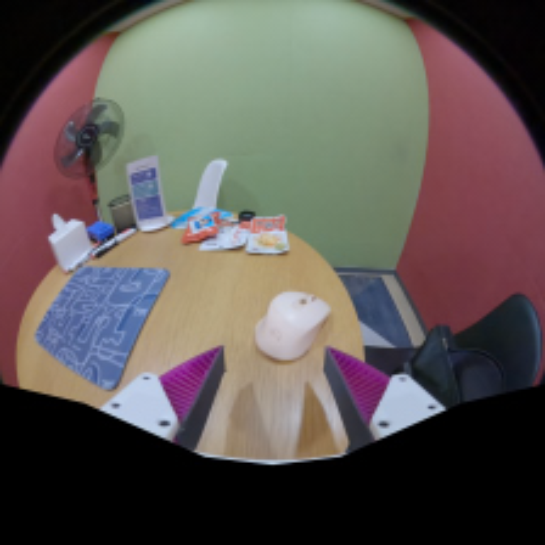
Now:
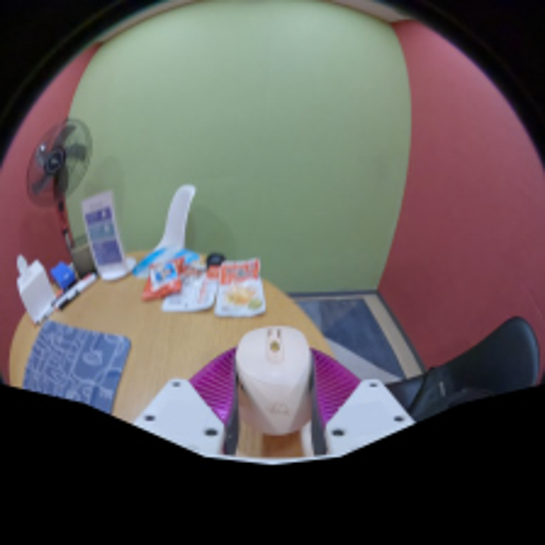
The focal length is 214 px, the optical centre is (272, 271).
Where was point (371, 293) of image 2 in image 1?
[388, 273]
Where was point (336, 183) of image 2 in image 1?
[359, 163]
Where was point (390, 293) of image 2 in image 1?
[407, 273]
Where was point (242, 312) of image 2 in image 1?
[269, 251]
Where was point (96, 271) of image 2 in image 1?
[135, 225]
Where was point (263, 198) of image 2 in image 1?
[290, 173]
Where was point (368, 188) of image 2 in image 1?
[389, 170]
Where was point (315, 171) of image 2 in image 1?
[338, 151]
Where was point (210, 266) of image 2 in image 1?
[242, 220]
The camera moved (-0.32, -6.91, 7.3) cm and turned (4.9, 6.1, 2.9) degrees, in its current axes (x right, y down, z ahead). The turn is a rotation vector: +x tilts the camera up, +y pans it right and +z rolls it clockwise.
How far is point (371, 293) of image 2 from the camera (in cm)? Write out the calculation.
Same point in image 1: (388, 273)
Lens distortion: too large to triangulate
Estimated depth: about 159.7 cm
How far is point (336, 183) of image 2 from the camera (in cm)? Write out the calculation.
Same point in image 1: (359, 163)
Lens distortion: too large to triangulate
Estimated depth: about 111.4 cm
